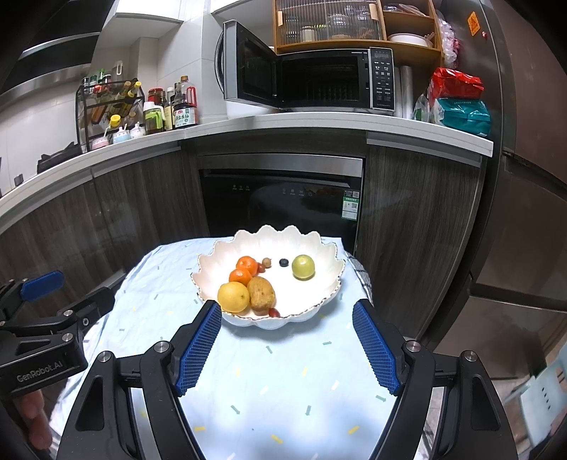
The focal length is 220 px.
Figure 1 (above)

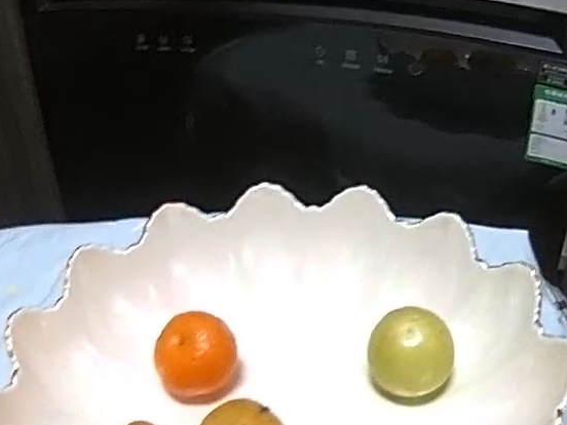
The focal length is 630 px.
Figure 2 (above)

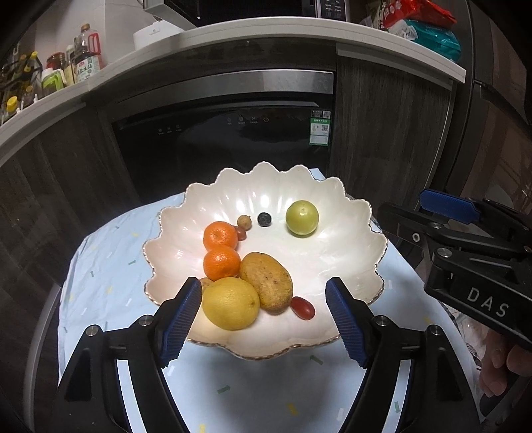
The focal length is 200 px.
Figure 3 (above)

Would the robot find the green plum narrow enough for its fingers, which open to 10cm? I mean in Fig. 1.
Yes.
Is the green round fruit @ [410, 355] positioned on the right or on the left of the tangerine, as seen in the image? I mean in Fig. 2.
Right.
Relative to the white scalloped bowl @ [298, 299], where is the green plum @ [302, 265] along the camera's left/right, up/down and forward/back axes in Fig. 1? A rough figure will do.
Right by 1cm, then up by 6cm, then forward by 3cm.
